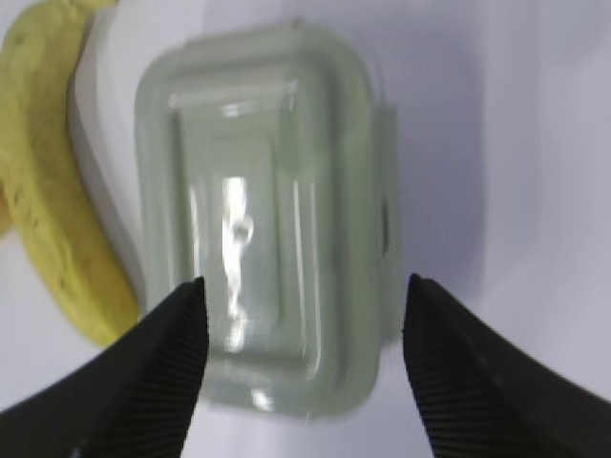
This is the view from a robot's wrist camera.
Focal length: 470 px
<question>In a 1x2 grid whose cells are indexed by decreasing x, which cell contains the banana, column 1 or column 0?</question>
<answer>column 1</answer>
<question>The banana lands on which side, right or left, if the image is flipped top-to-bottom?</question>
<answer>left</answer>
